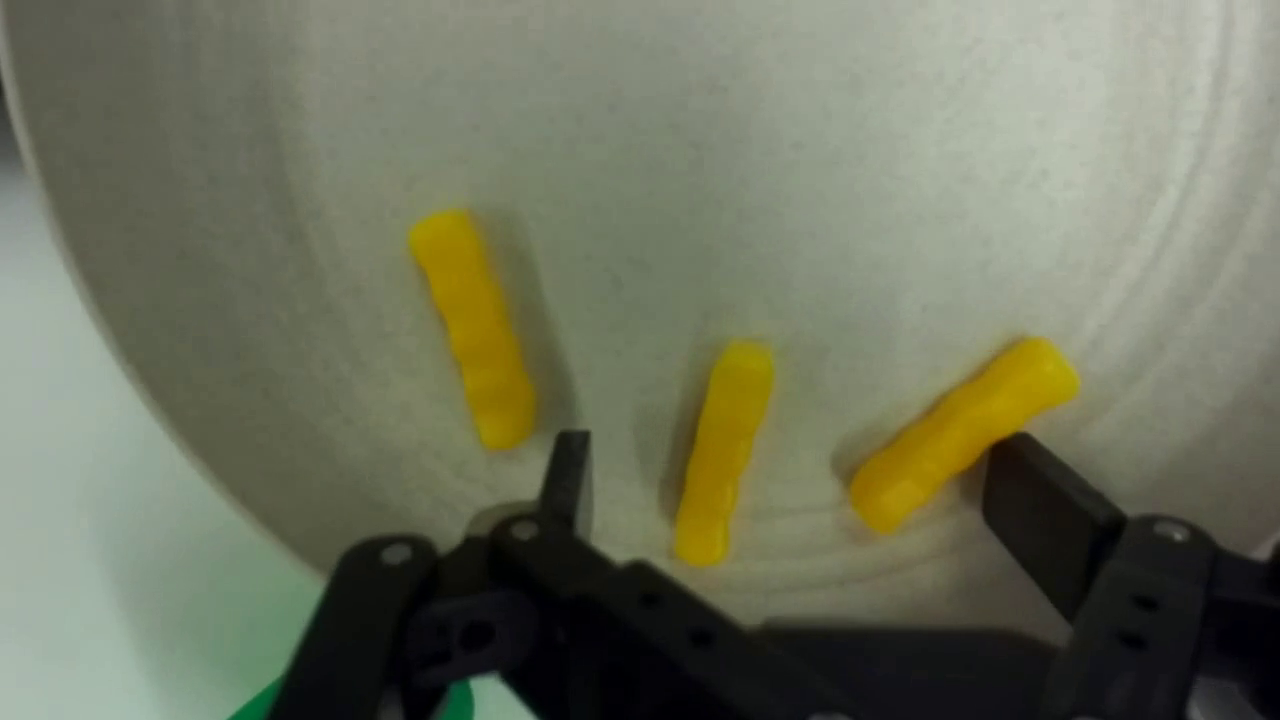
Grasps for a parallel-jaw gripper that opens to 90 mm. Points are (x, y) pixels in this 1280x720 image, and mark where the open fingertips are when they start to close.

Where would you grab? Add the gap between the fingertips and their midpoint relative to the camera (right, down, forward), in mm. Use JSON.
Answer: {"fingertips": [[411, 347], [564, 308]], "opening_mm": 37, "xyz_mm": [-35, -8, 164]}

